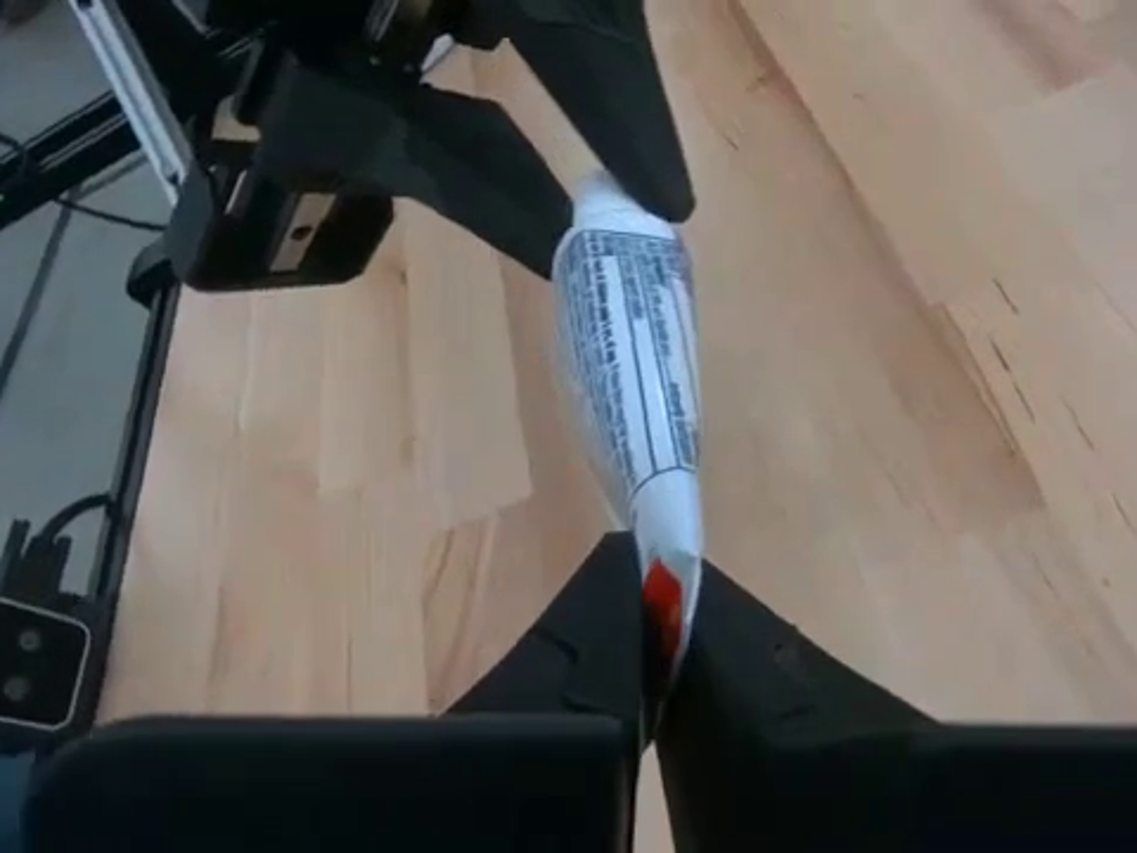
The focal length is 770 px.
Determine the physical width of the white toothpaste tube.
0.016 m
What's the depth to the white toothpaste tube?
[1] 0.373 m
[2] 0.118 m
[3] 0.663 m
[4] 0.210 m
[2]
